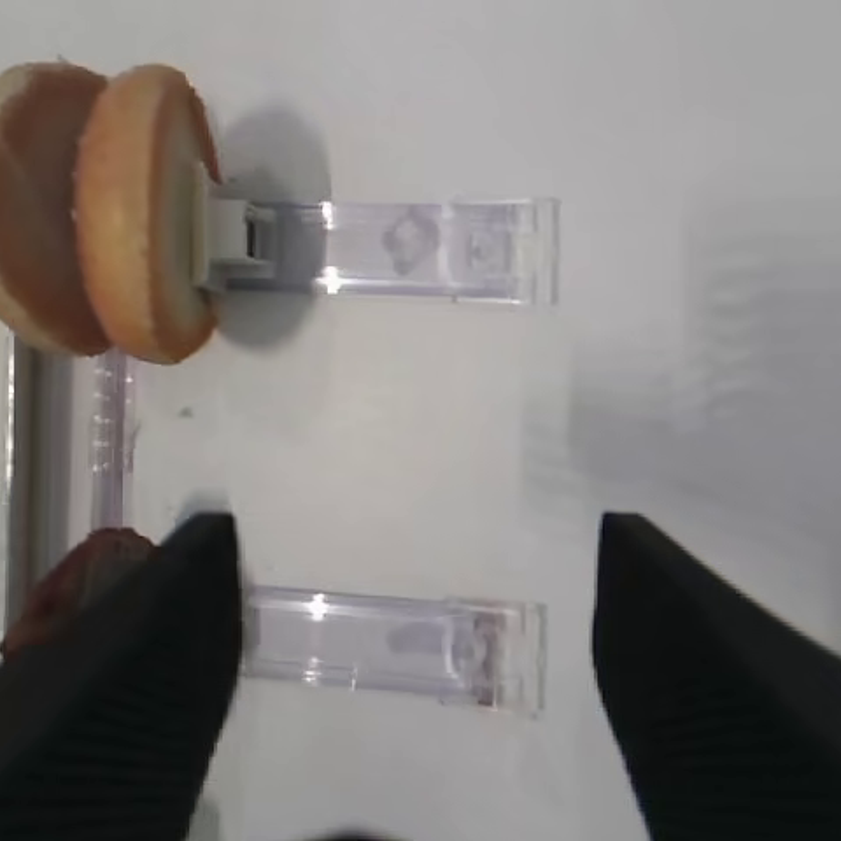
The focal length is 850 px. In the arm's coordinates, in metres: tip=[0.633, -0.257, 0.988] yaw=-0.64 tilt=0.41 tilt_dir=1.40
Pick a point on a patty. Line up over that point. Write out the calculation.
Patty: at (72, 587)
Spot straight below the gripper: (513, 453)
Error right in the image ≈ -0.128 m
Error up in the image ≈ -0.037 m
Image right, in the arm's axes = (cos(yaw), sin(yaw)) = (cos(-0.64), sin(-0.64)) = (0.802, -0.597)
Image up, in the arm's axes = (-sin(yaw), cos(yaw)) = (0.597, 0.802)
Move = error right × image right + error up × image up = -0.128 × (0.802, -0.597) + (-0.037) × (0.597, 0.802) = (-0.125, 0.047) m
New position = tip + move = (0.633, -0.257) + (-0.125, 0.047) = (0.508, -0.210) m
Distance to move = √((-0.125)² + 0.047²) = 0.134 m
Lined up already (within 0.02 m)? 0.134 ≥ 0.02, so no
